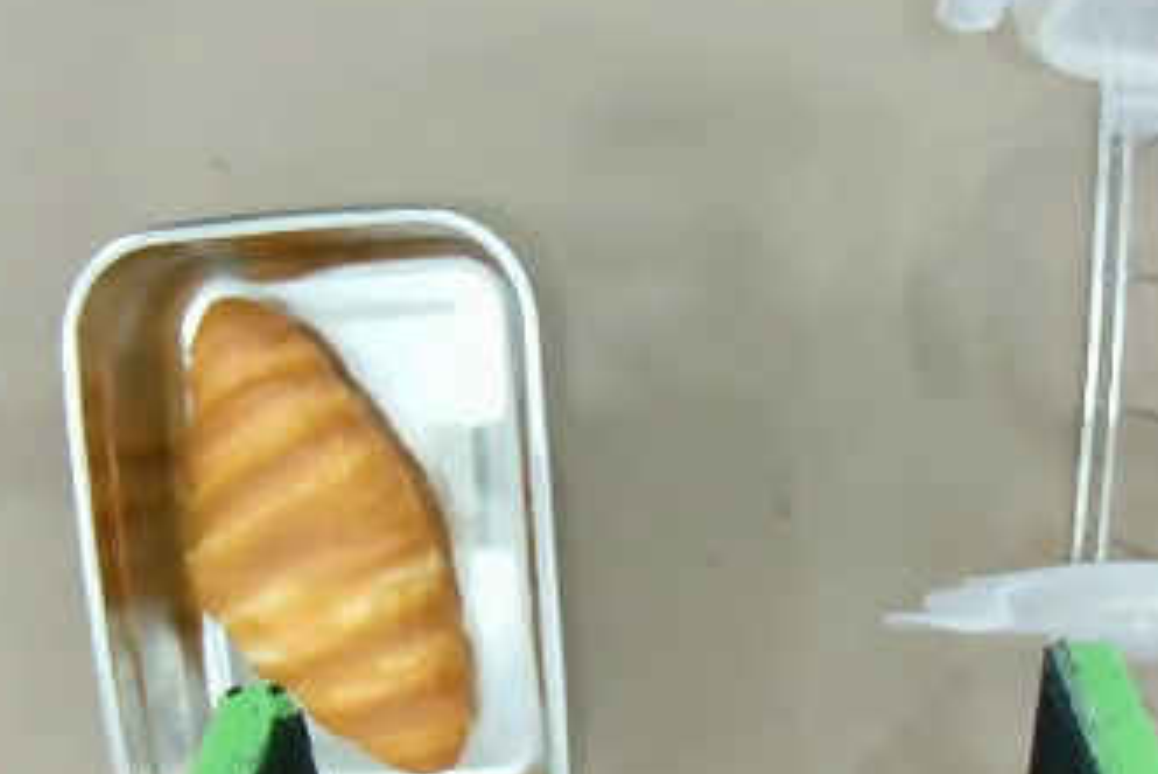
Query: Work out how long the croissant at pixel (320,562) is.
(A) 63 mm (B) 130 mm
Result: (B)
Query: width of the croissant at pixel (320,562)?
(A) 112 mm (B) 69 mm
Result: (B)
